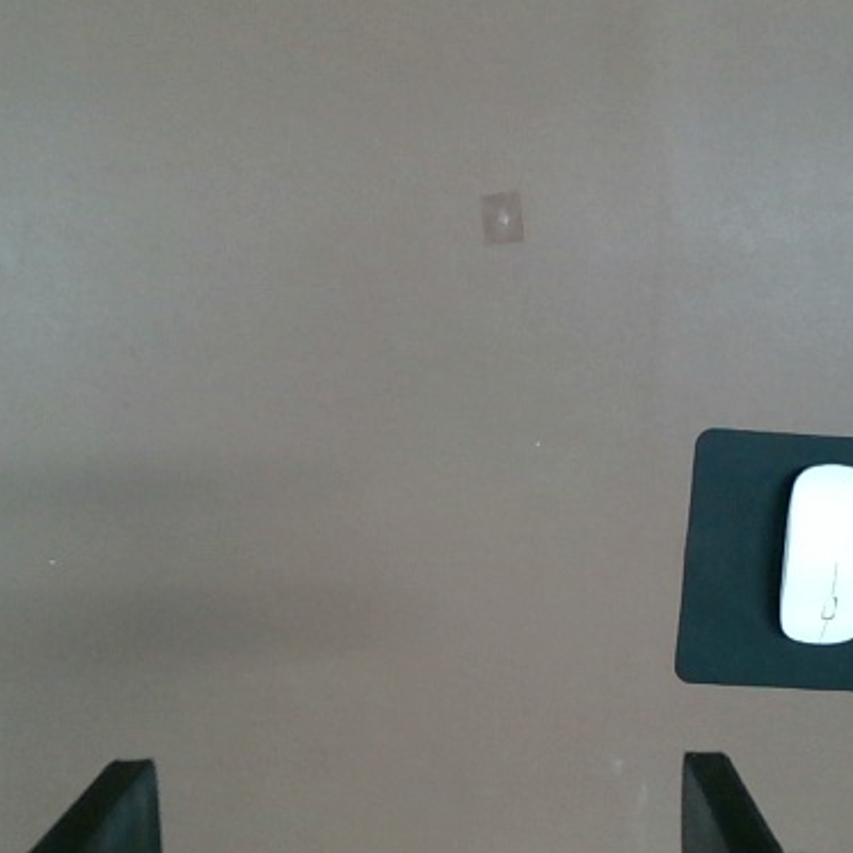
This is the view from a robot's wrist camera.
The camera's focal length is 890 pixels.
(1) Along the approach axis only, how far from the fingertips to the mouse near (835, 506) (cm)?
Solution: 37.1
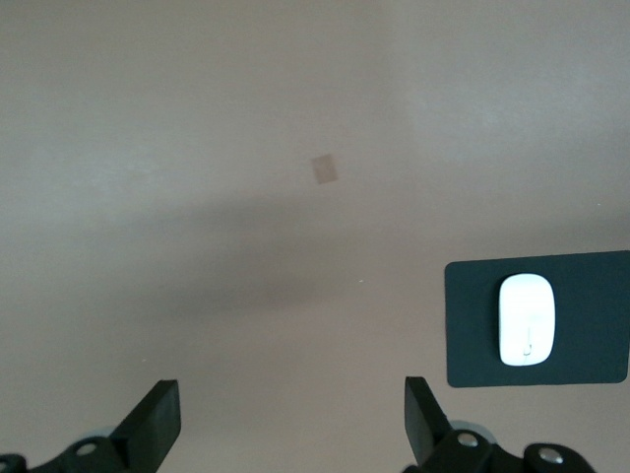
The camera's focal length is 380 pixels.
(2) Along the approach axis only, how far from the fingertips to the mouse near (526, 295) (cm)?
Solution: 25.6
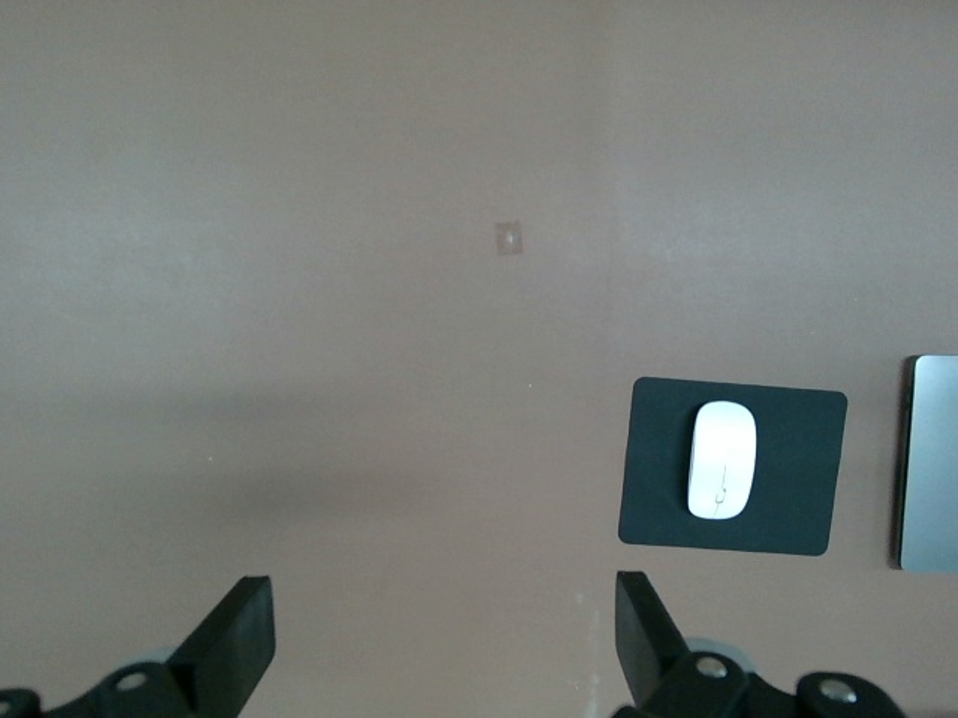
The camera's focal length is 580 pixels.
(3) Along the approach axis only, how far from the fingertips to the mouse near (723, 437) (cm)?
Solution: 36.7
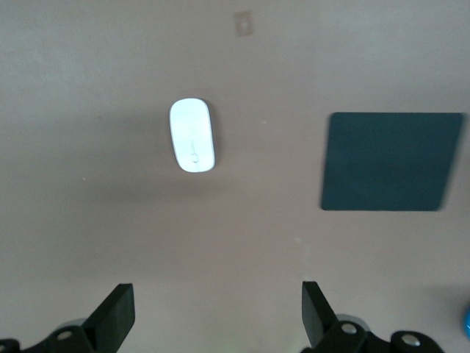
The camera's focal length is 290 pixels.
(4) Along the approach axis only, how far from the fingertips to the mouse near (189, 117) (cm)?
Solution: 26.7
